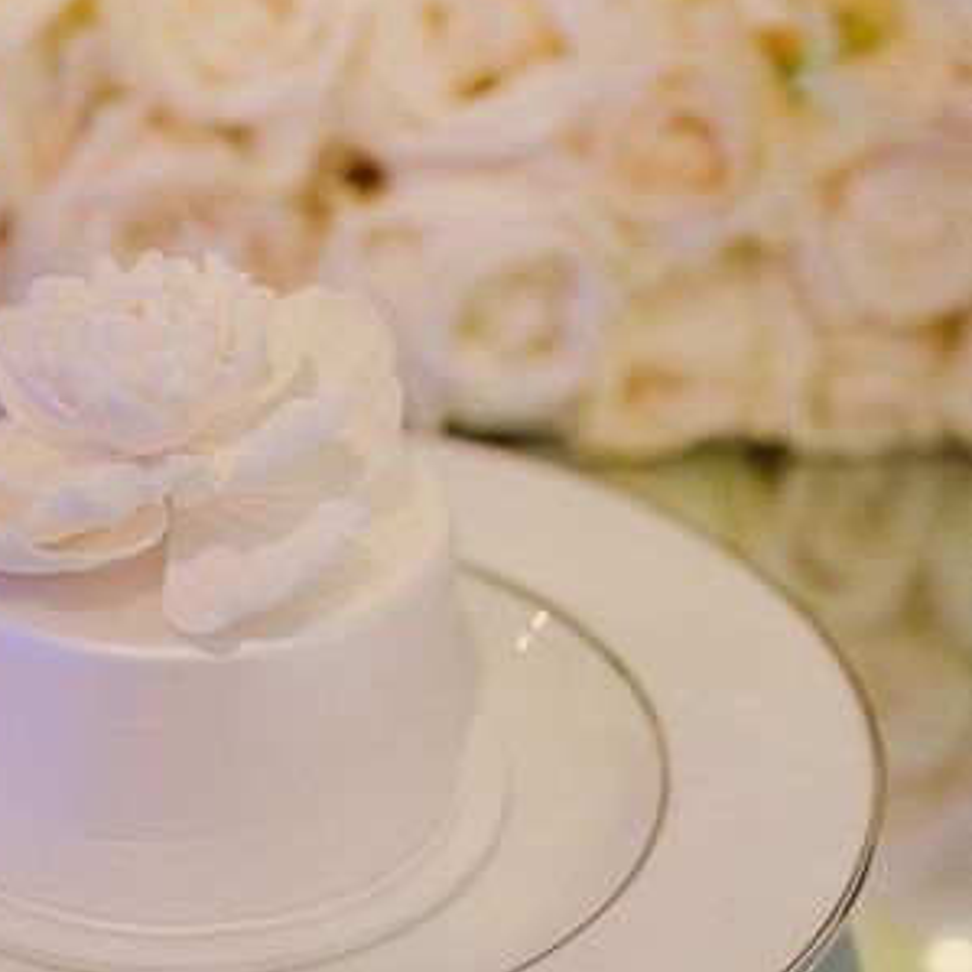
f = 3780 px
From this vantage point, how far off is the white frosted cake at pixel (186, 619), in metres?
0.553 metres
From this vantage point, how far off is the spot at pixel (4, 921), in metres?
0.573 metres
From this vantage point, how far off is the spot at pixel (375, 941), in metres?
0.568 metres
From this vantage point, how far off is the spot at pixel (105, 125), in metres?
0.739 metres
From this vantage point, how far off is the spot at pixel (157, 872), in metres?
0.567 metres
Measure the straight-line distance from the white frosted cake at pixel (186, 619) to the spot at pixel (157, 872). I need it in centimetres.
4.2 centimetres
